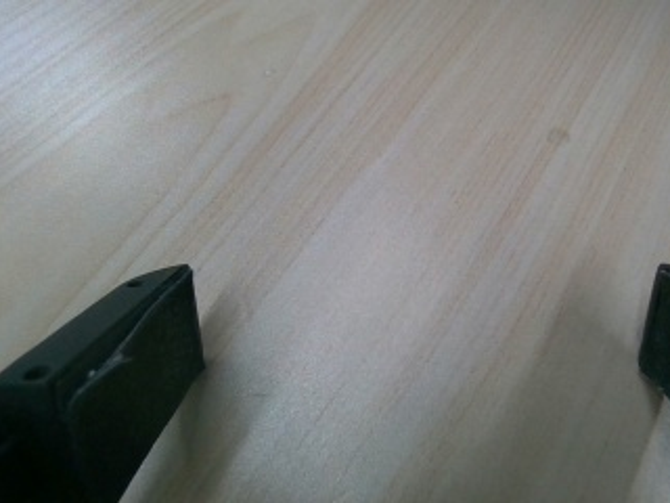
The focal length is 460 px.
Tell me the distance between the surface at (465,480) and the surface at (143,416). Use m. 0.060
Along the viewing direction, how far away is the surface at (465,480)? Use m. 0.087
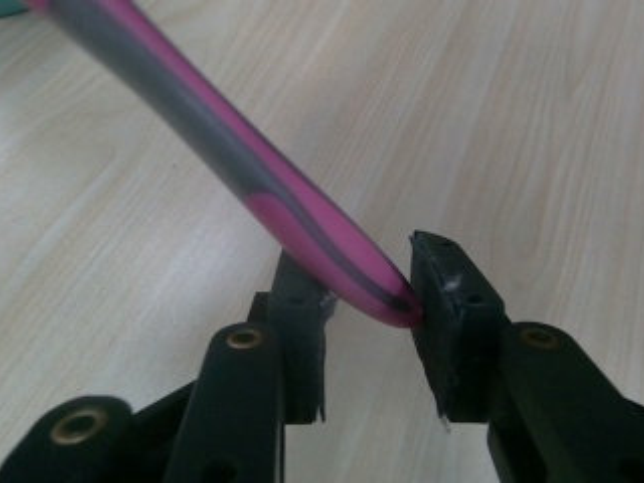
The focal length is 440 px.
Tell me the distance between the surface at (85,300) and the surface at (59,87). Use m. 0.094
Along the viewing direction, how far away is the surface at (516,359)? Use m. 0.069
